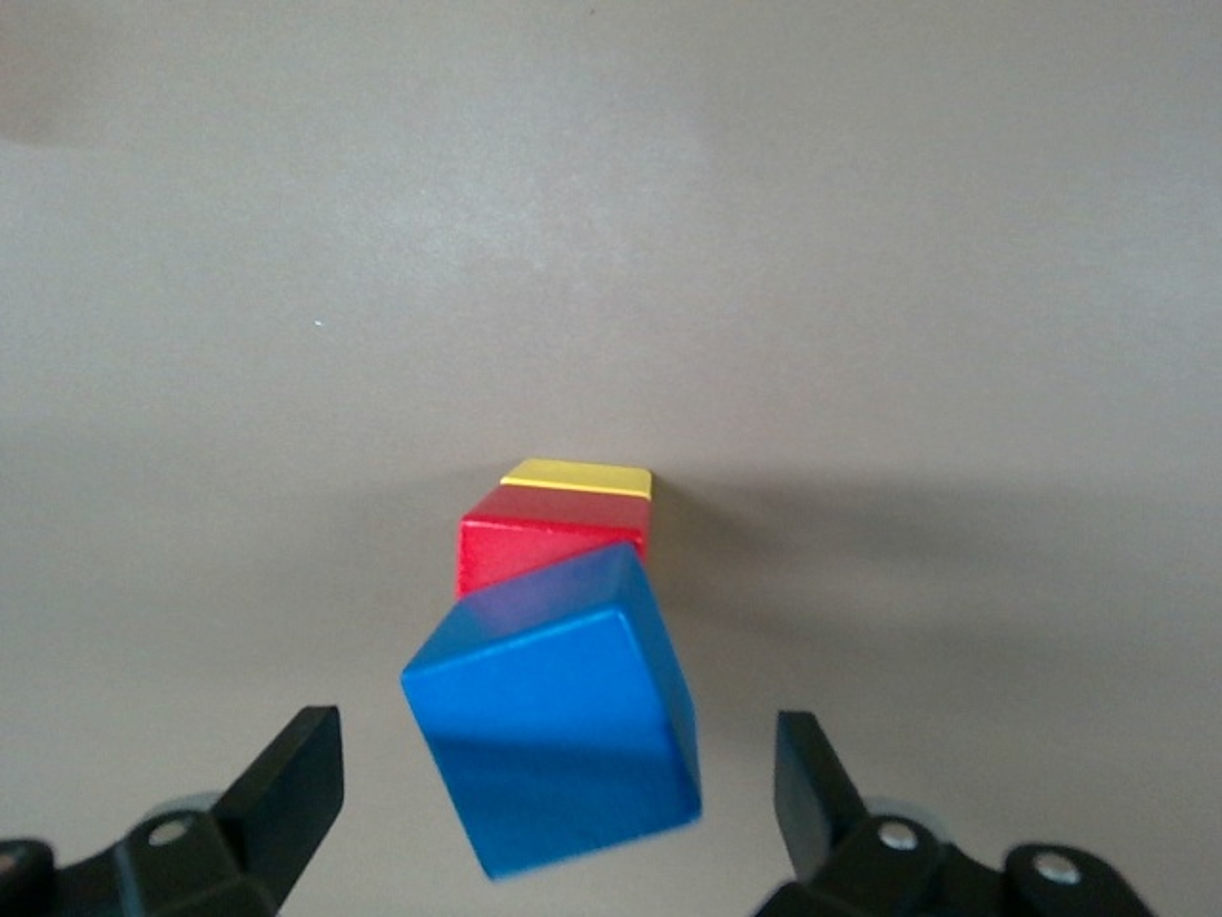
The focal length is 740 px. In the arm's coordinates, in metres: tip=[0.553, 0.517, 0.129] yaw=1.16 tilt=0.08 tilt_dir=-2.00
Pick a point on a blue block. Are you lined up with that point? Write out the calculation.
Blue block: at (548, 698)
Spot straight below the gripper: (567, 730)
Error right in the image ≈ -0.001 m
Error up in the image ≈ 0.015 m
Image right, in the arm's axes = (cos(yaw), sin(yaw)) = (cos(1.16), sin(1.16)) = (0.399, 0.917)
Image up, in the arm's axes = (-sin(yaw), cos(yaw)) = (-0.917, 0.399)
Move = error right × image right + error up × image up = -0.001 × (0.399, 0.917) + 0.015 × (-0.917, 0.399) = (-0.014, 0.005) m
Goal = tip + move = (0.553, 0.517) + (-0.014, 0.005) = (0.539, 0.522) m
Distance to move = √((-0.014)² + 0.005²) = 0.015 m
Lined up (within 0.02 m)? 0.015 < 0.02, so yes
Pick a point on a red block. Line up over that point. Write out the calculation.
Red block: at (520, 530)
Spot straight below the gripper: (567, 730)
Error right in the image ≈ -0.016 m
Error up in the image ≈ 0.039 m
Image right, in the arm's axes = (cos(yaw), sin(yaw)) = (cos(1.16), sin(1.16)) = (0.399, 0.917)
Image up, in the arm's axes = (-sin(yaw), cos(yaw)) = (-0.917, 0.399)
Move = error right × image right + error up × image up = -0.016 × (0.399, 0.917) + 0.039 × (-0.917, 0.399) = (-0.042, 0.001) m
Goal = tip + move = (0.553, 0.517) + (-0.042, 0.001) = (0.511, 0.518) m
Distance to move = √((-0.042)² + 0.001²) = 0.042 m
Lined up to begin with (within 0.02 m)? 0.042 ≥ 0.02, so no
